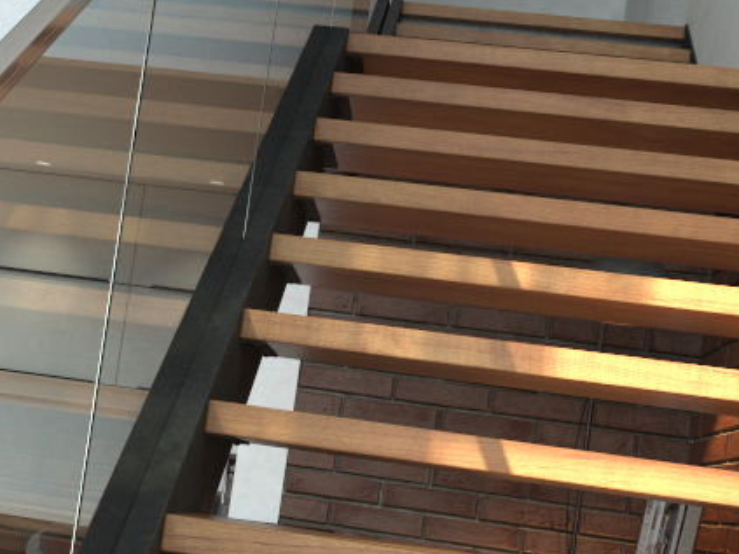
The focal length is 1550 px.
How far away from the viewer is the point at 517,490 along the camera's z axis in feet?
15.9

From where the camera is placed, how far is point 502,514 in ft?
15.8

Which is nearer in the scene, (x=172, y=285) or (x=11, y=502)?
(x=11, y=502)

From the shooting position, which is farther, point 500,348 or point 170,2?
point 500,348

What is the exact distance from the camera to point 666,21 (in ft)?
23.1

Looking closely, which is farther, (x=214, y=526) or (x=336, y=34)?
(x=336, y=34)

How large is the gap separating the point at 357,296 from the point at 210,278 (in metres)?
2.45

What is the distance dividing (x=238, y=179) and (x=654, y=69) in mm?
1598

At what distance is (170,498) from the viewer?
2094mm

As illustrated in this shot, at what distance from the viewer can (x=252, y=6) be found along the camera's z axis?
2.59 metres

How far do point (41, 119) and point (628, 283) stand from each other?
1.66 meters

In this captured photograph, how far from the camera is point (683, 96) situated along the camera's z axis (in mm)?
4050

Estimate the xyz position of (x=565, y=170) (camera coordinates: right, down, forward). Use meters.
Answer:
(0.42, -0.23, 3.44)

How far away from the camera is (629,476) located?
2.31 m

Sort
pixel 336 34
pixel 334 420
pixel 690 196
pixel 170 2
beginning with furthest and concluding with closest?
pixel 336 34, pixel 690 196, pixel 334 420, pixel 170 2

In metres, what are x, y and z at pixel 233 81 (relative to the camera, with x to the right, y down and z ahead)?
(-0.22, -0.31, 2.49)

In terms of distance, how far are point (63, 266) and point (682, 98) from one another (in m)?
2.79

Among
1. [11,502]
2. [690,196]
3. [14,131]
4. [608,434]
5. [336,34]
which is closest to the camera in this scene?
[14,131]

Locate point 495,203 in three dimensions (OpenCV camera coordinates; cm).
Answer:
(25, -14, 314)

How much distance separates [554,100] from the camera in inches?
145

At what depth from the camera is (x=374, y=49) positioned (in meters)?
3.98

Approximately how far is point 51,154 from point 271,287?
156 centimetres

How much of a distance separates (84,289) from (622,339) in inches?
135
